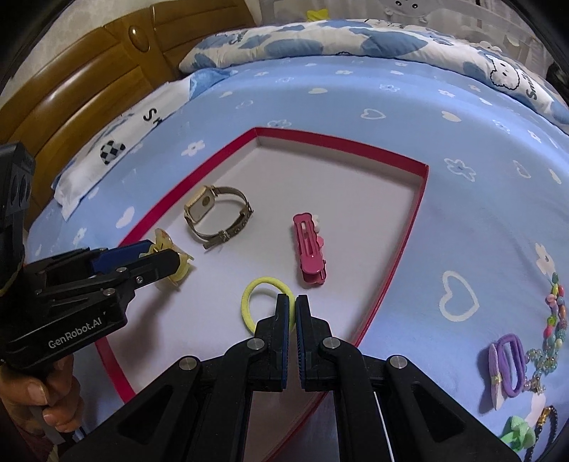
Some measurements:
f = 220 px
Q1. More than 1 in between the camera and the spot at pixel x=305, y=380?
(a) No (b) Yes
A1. (b) Yes

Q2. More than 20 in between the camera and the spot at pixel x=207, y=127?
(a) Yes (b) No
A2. (b) No

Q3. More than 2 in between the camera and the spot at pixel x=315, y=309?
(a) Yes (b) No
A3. (a) Yes

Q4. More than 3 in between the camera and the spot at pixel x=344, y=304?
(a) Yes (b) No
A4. (a) Yes

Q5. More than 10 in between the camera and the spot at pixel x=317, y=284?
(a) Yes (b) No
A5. (b) No

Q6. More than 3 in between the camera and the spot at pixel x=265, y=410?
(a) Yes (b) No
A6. (a) Yes

